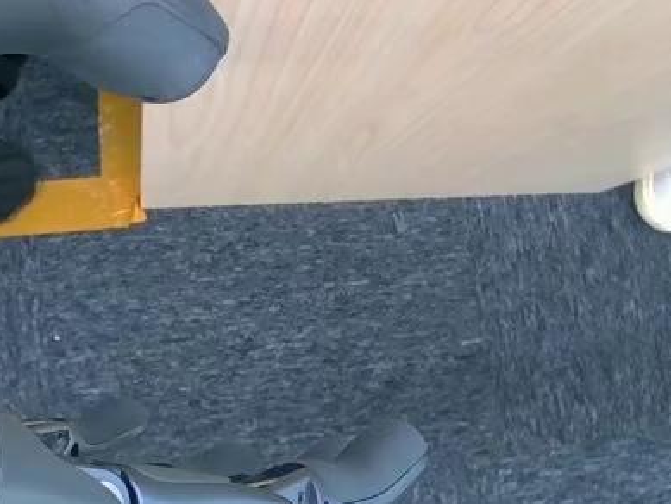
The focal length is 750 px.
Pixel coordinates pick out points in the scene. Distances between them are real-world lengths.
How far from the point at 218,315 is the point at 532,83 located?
0.425 meters

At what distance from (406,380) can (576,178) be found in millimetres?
294

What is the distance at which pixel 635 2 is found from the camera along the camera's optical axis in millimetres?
416

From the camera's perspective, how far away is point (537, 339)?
910 mm

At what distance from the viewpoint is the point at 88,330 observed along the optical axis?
770 mm

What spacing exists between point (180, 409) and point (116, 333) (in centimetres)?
10.7

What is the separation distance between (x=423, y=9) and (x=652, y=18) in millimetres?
138

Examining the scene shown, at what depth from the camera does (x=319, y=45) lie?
422 mm

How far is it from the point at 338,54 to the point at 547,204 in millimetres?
565

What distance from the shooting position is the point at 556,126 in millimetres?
647

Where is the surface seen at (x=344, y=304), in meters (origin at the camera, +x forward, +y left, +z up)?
(0.852, -0.007, -0.060)

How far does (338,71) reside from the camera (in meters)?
0.462

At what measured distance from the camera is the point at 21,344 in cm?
74.8

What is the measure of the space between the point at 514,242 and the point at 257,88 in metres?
0.521

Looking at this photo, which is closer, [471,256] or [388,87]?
[388,87]

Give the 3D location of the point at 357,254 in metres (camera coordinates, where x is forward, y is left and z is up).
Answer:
(0.866, -0.023, -0.003)

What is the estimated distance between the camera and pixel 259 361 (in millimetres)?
815

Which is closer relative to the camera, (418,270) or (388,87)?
(388,87)

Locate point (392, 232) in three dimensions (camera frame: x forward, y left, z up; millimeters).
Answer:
(881, -63, 23)

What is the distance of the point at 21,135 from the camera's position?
0.778 metres

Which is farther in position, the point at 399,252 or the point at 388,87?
the point at 399,252
